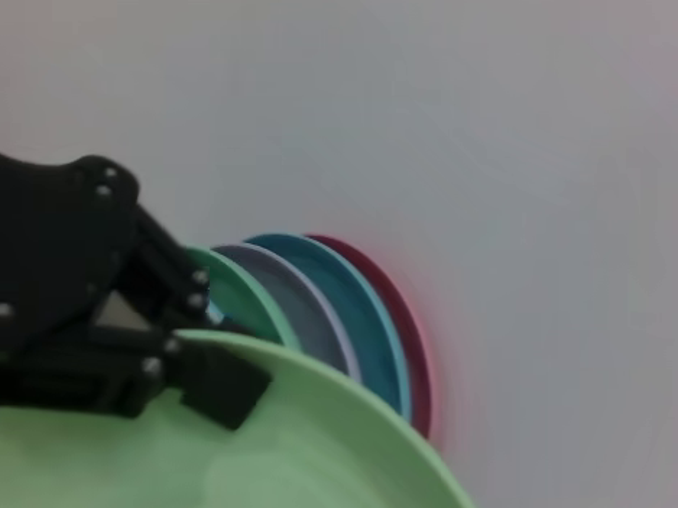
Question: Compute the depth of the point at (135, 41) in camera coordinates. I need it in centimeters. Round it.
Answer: 67 cm

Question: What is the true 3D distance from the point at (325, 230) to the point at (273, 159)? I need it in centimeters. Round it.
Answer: 6 cm

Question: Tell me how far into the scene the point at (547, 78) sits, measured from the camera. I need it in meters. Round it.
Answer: 0.45 m

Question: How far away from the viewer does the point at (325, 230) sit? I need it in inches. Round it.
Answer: 22 in

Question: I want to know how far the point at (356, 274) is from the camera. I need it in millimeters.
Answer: 500 mm

